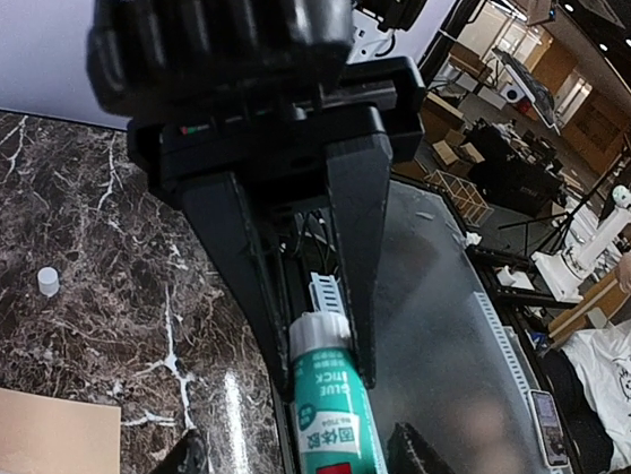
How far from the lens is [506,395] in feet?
1.868

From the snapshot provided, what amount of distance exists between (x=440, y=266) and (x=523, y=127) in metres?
4.430

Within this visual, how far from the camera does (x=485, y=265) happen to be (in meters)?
0.828

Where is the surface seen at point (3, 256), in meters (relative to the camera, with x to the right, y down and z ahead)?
(-0.364, 0.022, 0.352)

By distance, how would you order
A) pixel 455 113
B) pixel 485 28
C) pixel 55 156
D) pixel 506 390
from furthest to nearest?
pixel 485 28 > pixel 455 113 > pixel 506 390 > pixel 55 156

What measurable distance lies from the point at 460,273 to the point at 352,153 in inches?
28.30

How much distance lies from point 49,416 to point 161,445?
0.365ft

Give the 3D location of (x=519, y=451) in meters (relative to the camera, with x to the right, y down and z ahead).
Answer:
(0.329, 0.337, 0.494)

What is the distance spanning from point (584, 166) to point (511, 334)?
174.95 inches

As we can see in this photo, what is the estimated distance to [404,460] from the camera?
2.91 inches

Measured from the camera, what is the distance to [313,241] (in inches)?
24.38

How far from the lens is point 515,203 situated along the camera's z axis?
3473 millimetres

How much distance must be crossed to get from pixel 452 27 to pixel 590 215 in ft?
11.736

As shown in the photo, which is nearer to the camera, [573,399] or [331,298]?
[331,298]

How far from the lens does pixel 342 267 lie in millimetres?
115

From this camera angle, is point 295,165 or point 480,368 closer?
point 295,165

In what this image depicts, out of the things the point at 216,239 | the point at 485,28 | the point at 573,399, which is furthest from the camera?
the point at 485,28

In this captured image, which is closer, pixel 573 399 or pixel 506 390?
pixel 506 390

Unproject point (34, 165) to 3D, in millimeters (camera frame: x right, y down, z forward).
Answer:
(-411, -106, 460)

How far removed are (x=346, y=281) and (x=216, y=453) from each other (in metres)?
0.312

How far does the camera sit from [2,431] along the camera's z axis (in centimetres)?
23.7

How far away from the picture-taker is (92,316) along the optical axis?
36.8cm

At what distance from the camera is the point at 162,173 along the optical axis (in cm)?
11.2
